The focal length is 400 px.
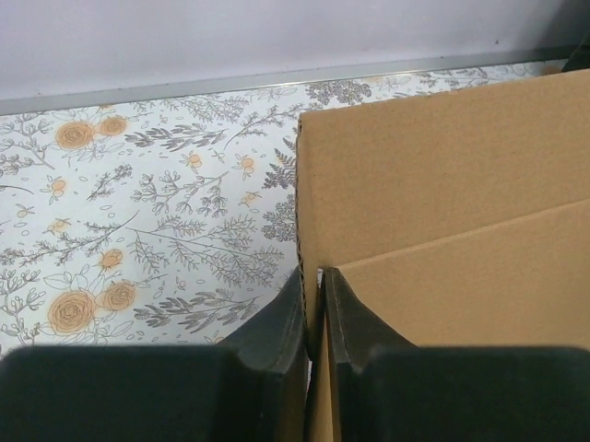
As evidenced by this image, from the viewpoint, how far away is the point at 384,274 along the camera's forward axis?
172 mm

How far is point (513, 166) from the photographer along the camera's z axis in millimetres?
163

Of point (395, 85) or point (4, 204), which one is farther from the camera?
point (395, 85)

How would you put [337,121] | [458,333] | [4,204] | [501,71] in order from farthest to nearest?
[501,71] → [4,204] → [458,333] → [337,121]

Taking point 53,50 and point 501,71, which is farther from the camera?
point 501,71

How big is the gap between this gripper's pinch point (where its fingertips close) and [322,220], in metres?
0.021

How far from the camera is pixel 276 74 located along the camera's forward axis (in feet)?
1.667

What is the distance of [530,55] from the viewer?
542 mm

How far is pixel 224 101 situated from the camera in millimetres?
482

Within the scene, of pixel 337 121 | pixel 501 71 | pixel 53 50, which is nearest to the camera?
pixel 337 121

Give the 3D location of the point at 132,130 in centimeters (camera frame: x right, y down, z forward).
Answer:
(-18.2, -10.2, 46.1)

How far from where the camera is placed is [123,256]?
391 millimetres

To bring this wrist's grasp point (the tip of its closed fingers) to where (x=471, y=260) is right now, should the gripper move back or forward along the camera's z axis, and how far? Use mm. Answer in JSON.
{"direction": "forward", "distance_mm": 31}

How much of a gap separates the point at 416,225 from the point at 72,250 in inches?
13.77

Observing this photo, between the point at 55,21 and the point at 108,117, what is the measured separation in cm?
10.2

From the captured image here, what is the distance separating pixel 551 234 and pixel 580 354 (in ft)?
0.598

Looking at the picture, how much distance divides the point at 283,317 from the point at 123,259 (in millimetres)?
335

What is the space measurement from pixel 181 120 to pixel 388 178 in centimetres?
37.0

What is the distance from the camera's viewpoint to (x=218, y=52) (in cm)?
48.9

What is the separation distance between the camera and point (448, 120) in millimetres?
150

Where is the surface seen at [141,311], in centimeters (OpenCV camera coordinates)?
(-13.7, 8.2, 36.7)

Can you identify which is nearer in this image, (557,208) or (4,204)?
(557,208)

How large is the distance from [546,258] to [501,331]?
4.7 centimetres

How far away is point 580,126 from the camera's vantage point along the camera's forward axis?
0.162 meters

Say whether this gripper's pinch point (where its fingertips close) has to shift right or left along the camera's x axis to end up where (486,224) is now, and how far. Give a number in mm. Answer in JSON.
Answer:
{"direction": "right", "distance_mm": 77}

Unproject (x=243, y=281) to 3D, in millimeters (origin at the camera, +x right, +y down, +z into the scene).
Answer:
(-47, 57, 381)

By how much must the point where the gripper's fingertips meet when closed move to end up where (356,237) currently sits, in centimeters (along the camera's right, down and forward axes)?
(1.5, -1.4, 1.2)
